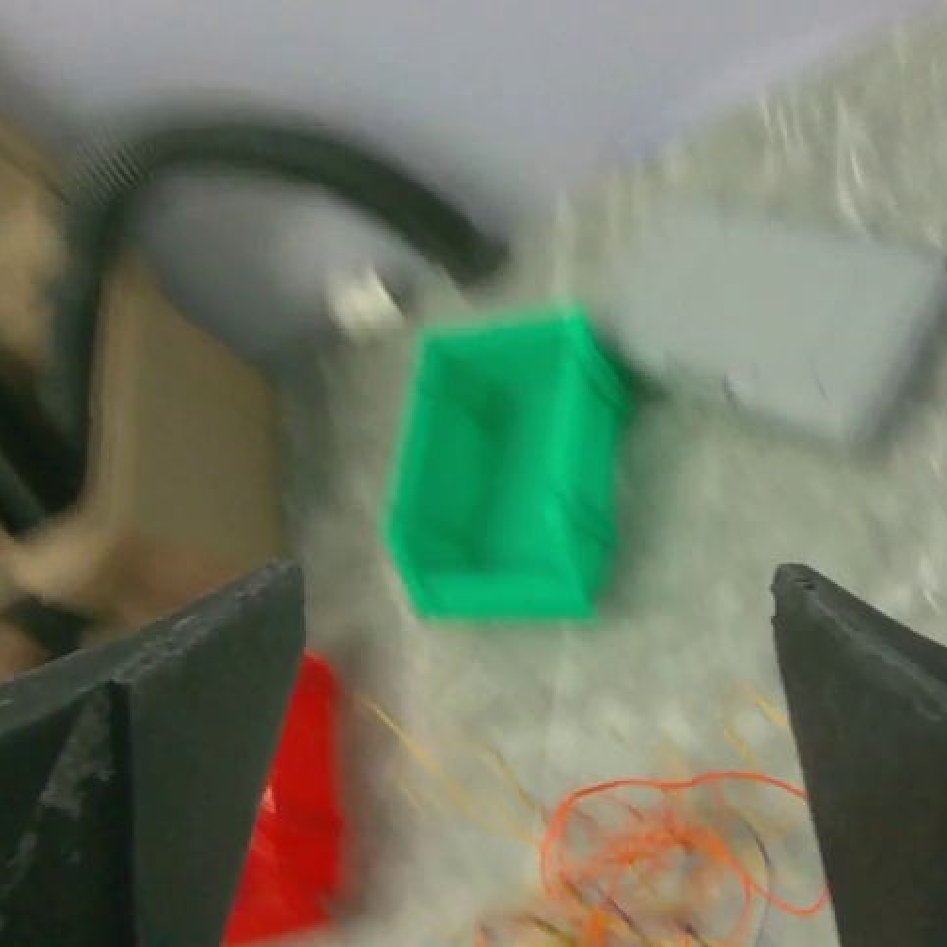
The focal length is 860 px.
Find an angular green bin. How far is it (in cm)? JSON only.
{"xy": [500, 502], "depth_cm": 58.2}
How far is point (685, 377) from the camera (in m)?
0.509
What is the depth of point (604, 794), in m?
0.473
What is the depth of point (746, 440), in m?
0.521
